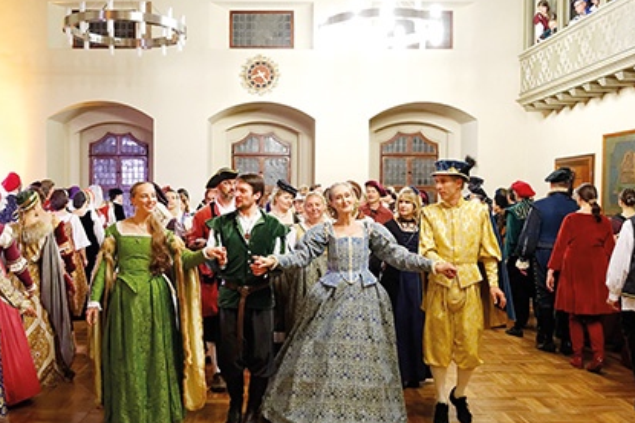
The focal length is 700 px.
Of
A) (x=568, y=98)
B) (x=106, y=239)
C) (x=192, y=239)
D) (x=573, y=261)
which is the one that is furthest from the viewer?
(x=568, y=98)

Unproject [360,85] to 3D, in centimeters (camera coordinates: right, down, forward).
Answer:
(72, -213, 1196)

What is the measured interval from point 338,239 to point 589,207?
2883 mm

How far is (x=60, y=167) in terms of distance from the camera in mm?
12486

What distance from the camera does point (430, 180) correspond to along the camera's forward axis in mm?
13307

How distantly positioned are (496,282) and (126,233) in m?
2.22

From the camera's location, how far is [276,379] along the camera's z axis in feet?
13.6

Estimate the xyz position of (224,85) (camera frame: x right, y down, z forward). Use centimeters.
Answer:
(-159, -214, 1186)

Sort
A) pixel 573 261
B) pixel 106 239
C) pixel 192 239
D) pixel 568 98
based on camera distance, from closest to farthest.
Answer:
pixel 106 239
pixel 192 239
pixel 573 261
pixel 568 98

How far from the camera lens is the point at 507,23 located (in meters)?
12.1

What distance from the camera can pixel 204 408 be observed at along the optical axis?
463cm

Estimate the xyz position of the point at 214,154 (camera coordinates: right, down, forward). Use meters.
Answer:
(-1.91, -1.07, 12.97)

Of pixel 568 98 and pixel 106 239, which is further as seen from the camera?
pixel 568 98

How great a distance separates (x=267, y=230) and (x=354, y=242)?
51 centimetres

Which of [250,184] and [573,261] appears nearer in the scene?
[250,184]

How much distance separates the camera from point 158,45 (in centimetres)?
926

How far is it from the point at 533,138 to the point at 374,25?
14.1ft

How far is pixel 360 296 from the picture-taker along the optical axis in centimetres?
403

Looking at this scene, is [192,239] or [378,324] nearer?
[378,324]

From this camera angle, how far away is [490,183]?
40.1ft

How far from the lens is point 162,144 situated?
38.7 ft

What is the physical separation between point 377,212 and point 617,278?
177 cm

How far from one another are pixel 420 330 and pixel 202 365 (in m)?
1.77
